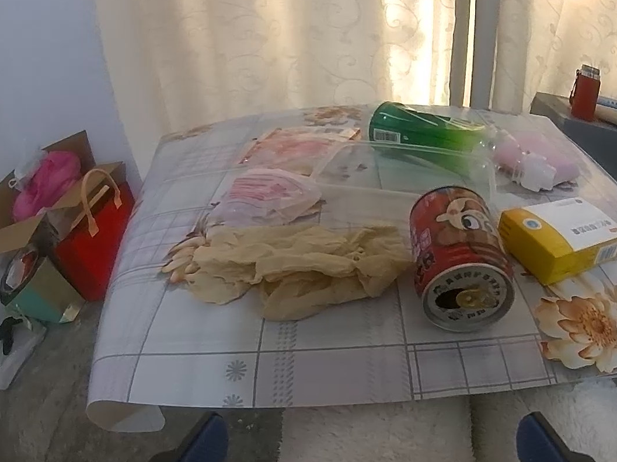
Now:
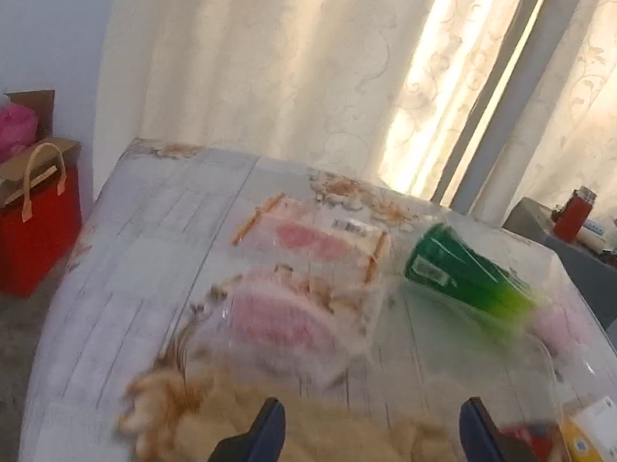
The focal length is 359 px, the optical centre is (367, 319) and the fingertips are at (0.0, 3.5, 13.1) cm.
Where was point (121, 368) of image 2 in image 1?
[164, 245]
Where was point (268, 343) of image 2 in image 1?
[256, 201]
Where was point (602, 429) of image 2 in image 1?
[563, 215]
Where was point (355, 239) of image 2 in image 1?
[332, 136]
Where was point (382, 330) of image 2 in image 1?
[351, 183]
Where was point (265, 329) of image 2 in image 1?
[252, 193]
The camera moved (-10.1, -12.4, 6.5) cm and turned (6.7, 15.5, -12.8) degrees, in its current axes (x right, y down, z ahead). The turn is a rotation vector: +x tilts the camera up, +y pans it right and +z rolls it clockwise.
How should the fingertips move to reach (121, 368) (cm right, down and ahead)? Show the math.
Match in image 1: (164, 245)
Lens distortion: too large to triangulate
Depth ≈ 19.3 cm
Right of the camera ≈ -16.1 cm
Down from the camera ≈ 3.3 cm
From the fingertips = (right, down, depth) − fingertips = (-16.1, 3.3, 19.3) − (0.0, 3.5, 13.1) = (-16.1, -0.2, 6.2) cm
Between the fingers? no
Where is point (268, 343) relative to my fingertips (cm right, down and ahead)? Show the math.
Match in image 1: (256, 201)
Lens distortion: too large to triangulate
Depth ≈ 22.9 cm
Right of the camera ≈ -6.5 cm
Down from the camera ≈ 1.6 cm
From the fingertips = (right, down, depth) − fingertips = (-6.5, 1.6, 22.9) − (0.0, 3.5, 13.1) = (-6.5, -1.9, 9.8) cm
Between the fingers? no
